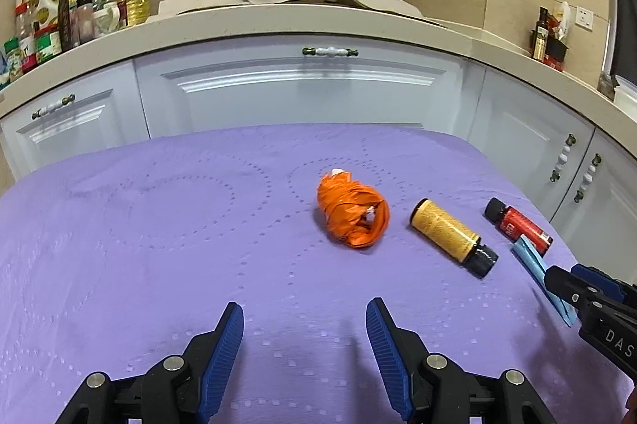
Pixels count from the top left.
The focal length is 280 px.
Input: Could you work out how the orange wrapper at pixel <344, 201> must move to reach the purple cloth at pixel <111, 256>, in terms of the camera's left/right, up/down and forward/back?
Output: Left by 17.5cm, down by 3.8cm, forward by 0.2cm.
Input: Is the orange wrapper over 2cm across? (yes/no)
Output: Yes.
Input: Hey, the place where the orange wrapper at pixel <344, 201> is: how would the red bottle at pixel <512, 223> have to move to get there, in the camera's left/right, up/down and forward/back?
Output: Left by 15.4cm, up by 1.1cm, back by 1.7cm.
